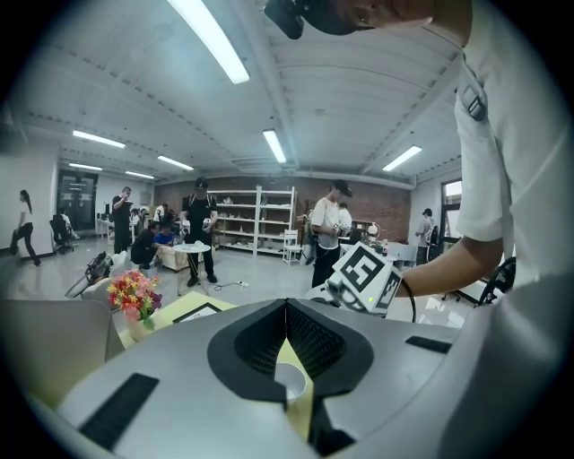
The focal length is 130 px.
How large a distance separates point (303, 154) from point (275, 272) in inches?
126.26

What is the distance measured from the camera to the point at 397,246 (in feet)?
9.84

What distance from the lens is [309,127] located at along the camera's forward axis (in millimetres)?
2296

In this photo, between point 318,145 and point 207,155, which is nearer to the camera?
point 318,145

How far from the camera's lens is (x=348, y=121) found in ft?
6.32

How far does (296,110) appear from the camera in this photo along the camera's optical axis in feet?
6.09

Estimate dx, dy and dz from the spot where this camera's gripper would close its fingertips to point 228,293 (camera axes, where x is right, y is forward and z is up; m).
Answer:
(-0.908, 1.807, -0.924)

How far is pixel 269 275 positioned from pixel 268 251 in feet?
4.26

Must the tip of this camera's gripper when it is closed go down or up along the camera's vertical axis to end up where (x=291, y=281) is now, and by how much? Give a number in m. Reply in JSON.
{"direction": "down", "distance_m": 0.941}

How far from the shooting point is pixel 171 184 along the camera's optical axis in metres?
4.74

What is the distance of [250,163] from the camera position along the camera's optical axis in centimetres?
399.3

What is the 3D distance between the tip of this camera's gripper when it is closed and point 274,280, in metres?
2.63

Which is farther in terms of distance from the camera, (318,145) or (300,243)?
(300,243)

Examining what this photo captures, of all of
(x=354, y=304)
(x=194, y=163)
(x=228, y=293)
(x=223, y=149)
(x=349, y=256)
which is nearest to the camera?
(x=354, y=304)

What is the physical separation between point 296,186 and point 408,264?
4.16 metres

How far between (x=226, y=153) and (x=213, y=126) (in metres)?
1.23

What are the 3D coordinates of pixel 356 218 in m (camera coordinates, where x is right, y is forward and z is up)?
(2.230, 3.993, 0.409)

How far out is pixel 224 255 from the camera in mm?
3603

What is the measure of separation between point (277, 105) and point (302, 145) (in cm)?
157.3

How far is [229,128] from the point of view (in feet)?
7.80

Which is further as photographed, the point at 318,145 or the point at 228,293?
the point at 318,145

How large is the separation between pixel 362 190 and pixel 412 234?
223.2 cm

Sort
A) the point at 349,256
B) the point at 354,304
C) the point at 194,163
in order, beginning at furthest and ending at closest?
the point at 194,163, the point at 349,256, the point at 354,304

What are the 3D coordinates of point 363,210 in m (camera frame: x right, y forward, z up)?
(2.472, 3.944, 0.669)

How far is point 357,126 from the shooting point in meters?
2.01

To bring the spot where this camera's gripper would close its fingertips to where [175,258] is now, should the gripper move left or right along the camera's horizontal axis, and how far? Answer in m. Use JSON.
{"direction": "left", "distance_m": 2.070}

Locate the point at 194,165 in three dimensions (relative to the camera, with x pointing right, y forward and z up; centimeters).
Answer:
(-334.3, 411.0, 240.7)
